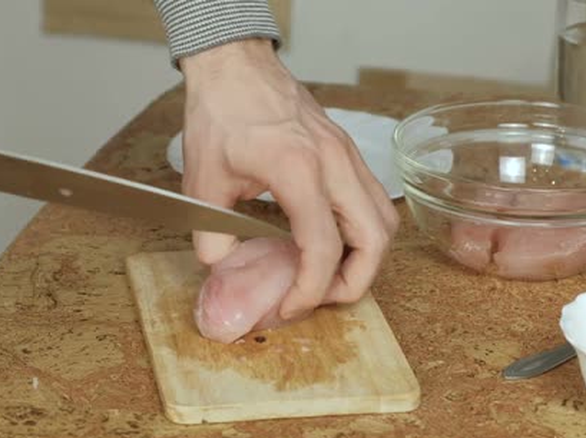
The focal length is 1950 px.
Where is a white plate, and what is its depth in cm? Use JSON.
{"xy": [361, 136], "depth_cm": 149.1}
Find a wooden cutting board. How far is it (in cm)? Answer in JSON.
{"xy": [265, 358], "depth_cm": 115.4}
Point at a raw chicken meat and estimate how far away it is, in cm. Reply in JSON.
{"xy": [529, 242], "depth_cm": 125.4}
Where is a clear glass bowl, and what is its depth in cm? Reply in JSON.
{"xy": [527, 183], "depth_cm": 137.6}
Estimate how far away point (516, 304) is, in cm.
124.3
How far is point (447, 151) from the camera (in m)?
1.392
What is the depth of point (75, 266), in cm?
128.2
